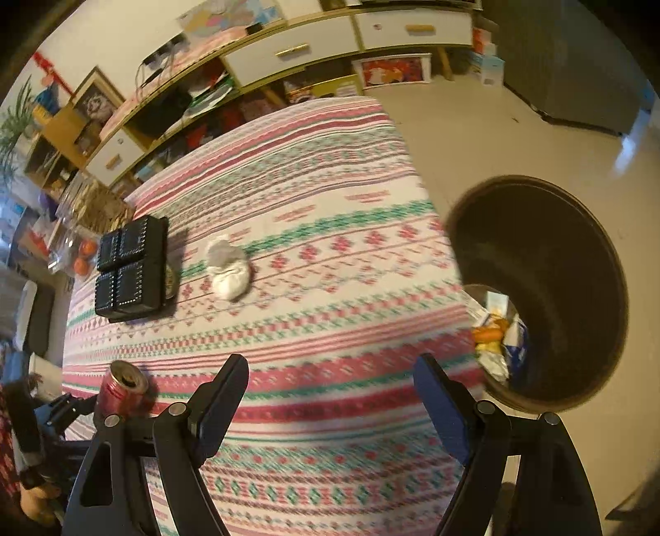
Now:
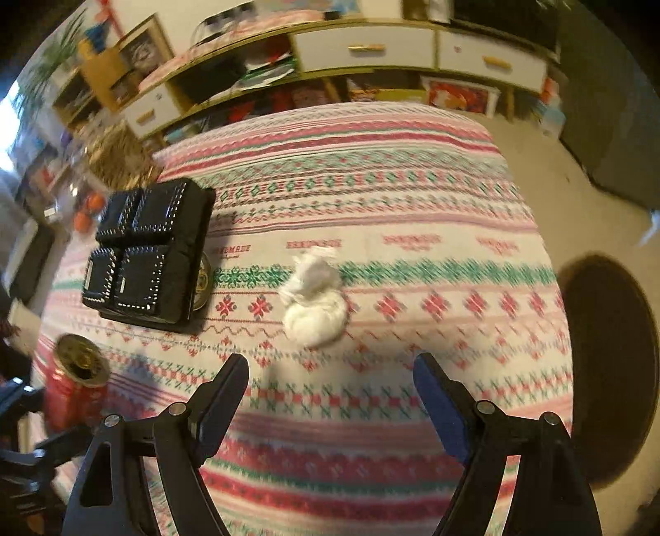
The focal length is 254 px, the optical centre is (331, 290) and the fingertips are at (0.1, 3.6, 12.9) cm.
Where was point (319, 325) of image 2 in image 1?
[231, 284]
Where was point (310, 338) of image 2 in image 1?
[227, 293]
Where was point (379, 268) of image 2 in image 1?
[272, 239]
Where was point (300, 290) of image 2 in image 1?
[214, 265]
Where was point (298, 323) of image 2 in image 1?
[220, 285]
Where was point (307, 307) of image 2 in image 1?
[222, 275]
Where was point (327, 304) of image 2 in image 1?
[234, 270]
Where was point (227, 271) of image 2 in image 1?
[186, 268]
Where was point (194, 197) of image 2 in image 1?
[154, 226]
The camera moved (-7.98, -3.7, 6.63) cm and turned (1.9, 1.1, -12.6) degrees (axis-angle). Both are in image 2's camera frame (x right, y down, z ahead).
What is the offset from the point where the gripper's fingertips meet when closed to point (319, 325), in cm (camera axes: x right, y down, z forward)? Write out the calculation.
Match in image 1: (231, 284)
Lens distortion: too large to triangulate
Depth by eye ≈ 13.6 cm
Right of the camera = (x - centre x) · depth / focal length = (319 - 331) · 13.6 / 254 = -0.6 cm
Down from the camera = (y - centre y) · depth / focal length = (325 - 290) · 13.6 / 254 = 1.9 cm
From the fingertips = (right, down, depth) - fingertips = (-0.6, 1.9, 13.6) - (0.1, 3.6, 12.9) = (-0.7, -1.7, 0.7) cm
Between the fingers? maybe
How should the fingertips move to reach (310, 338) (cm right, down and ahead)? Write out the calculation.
Match in image 1: (227, 293)
Lens distortion: too large to triangulate
Depth by eye ≈ 13.7 cm
Right of the camera = (x - centre x) · depth / focal length = (310 - 331) · 13.7 / 254 = -1.1 cm
Down from the camera = (y - centre y) · depth / focal length = (338 - 290) · 13.7 / 254 = 2.6 cm
From the fingertips = (right, down, depth) - fingertips = (-1.1, 2.6, 13.7) - (0.1, 3.6, 12.9) = (-1.2, -1.0, 0.8) cm
Between the fingers? maybe
